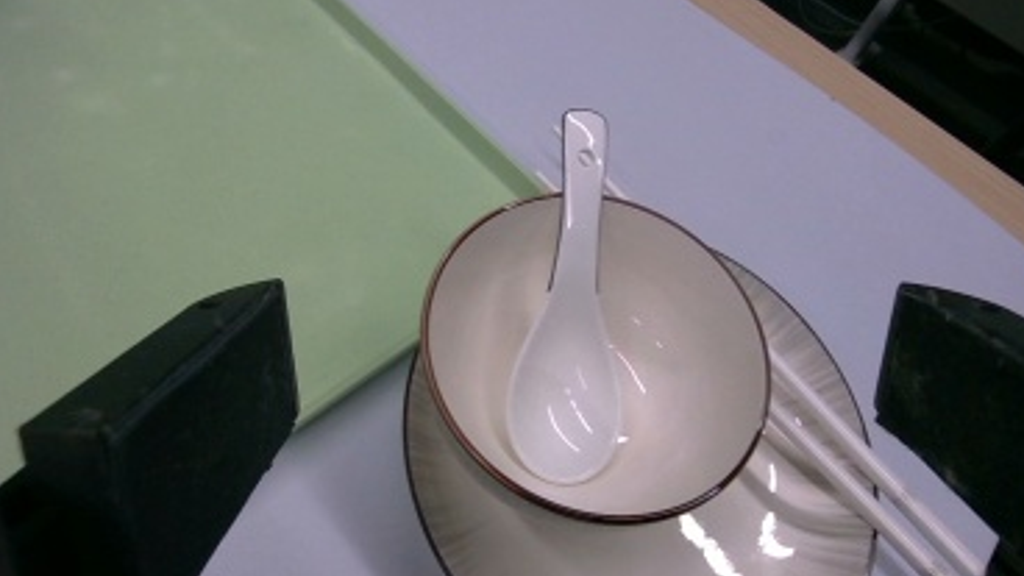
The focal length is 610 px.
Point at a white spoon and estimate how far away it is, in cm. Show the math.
Pixel: (566, 390)
Endpoints: (564, 115), (564, 482)
Size in pixels = 482 − 115 = 367 px
True size ≈ 13.3 cm
Distance = focal length × true size ÷ size in pixels = 610 × 13.3 ÷ 367 = 22.1 cm
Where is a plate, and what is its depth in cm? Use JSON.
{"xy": [722, 557], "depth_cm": 22.2}
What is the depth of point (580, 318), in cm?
22.5
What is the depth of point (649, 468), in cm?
21.8
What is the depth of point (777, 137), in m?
0.379
